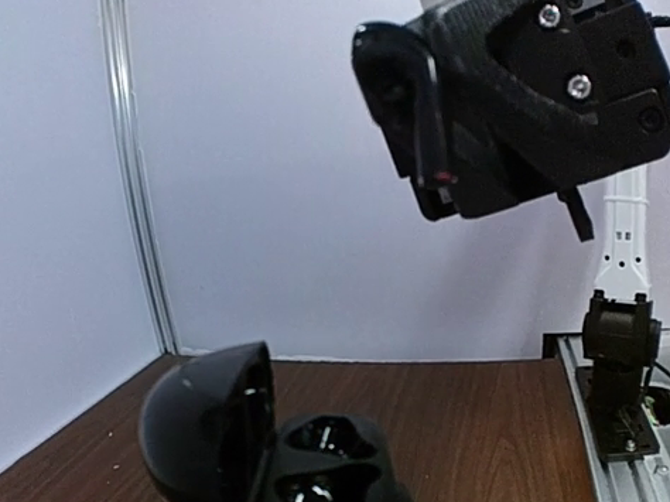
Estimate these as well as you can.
Point (410, 443) is at a depth of 514 millimetres.
Looking through the camera, point (472, 75) is about 77 millimetres away.
The estimated depth of point (143, 85) from the camera is 813 millimetres.
Point (375, 290) has a depth from the camera of 763 millimetres.
From where the picture was taken, point (392, 424) is about 557 millimetres away.
The camera sees point (486, 277) at a depth of 702 millimetres.
